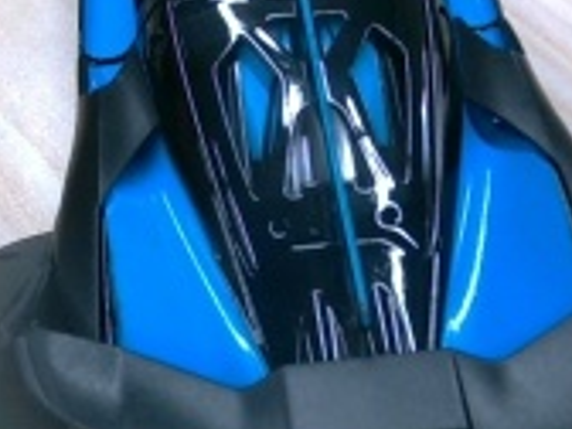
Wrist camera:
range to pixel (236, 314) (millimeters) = 80
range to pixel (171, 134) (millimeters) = 91
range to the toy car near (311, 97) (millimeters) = 90
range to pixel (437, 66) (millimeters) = 94
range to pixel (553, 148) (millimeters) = 86
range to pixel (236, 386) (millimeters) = 74
